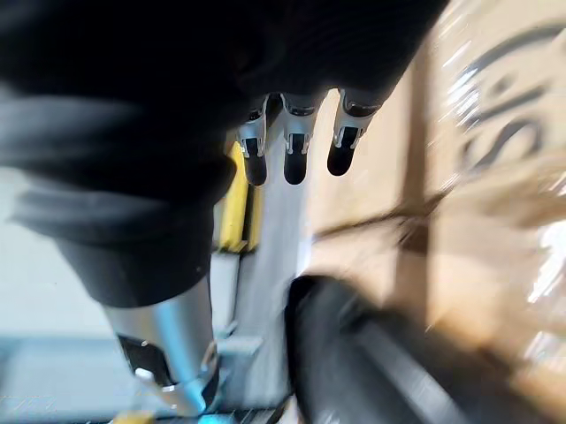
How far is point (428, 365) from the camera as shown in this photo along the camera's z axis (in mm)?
168

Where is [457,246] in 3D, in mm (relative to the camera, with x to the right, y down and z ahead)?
(120, 16, 177)

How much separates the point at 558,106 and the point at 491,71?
0.05 metres

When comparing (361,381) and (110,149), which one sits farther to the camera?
(361,381)

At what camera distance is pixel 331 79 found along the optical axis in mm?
71

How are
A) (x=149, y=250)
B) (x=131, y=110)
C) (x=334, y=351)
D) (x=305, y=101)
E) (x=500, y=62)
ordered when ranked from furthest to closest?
(x=334, y=351), (x=500, y=62), (x=305, y=101), (x=149, y=250), (x=131, y=110)

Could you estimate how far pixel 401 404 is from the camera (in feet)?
0.57

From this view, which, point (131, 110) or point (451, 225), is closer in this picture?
point (131, 110)

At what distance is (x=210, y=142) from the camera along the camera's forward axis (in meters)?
0.06

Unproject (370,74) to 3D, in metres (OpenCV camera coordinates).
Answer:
(0.026, -0.040, 0.072)

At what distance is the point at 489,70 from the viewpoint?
6.69 inches

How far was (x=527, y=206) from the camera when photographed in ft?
0.47

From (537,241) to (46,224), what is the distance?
20.4 centimetres

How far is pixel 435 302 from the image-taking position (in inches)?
7.25

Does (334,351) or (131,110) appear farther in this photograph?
(334,351)

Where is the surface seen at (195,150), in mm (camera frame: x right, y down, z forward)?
(-19, -17, 63)

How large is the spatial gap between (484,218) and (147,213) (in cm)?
18.8

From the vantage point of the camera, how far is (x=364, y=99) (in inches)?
3.88

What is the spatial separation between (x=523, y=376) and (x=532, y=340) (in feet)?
0.06

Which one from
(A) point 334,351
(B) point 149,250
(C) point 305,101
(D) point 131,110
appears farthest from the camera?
(A) point 334,351

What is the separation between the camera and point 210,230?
3.46 inches

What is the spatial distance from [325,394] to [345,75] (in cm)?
26.4
